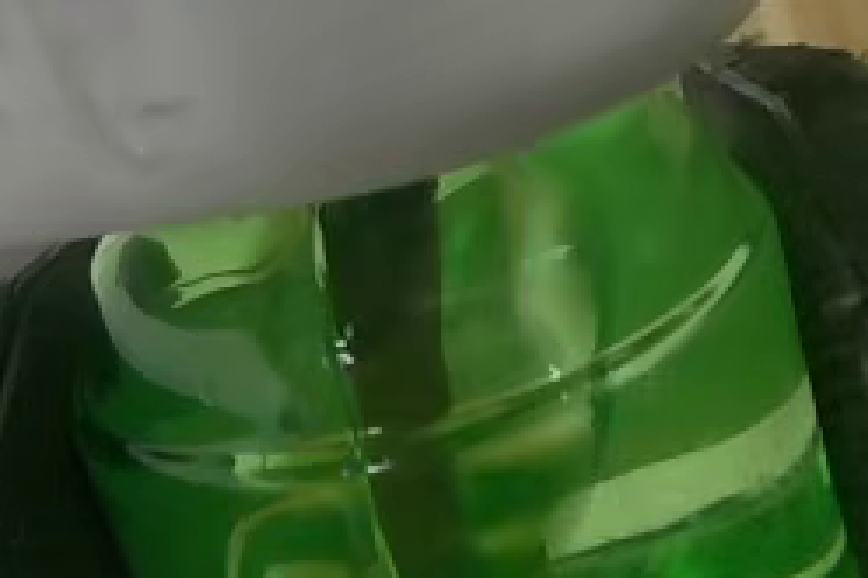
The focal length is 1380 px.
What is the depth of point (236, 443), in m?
0.072
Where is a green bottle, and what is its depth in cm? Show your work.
Pixel: (456, 457)
Edges: (133, 569), (806, 389)
Size in pixels = sqrt((806 - 133)^2 + (569 - 389)^2) = 697 px
Real size ≈ 3.7 cm
Depth = focal length * real size / size in pixels = 1380 * 3.7 / 697 = 7.3 cm
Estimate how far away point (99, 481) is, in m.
0.075
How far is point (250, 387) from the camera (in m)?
0.071
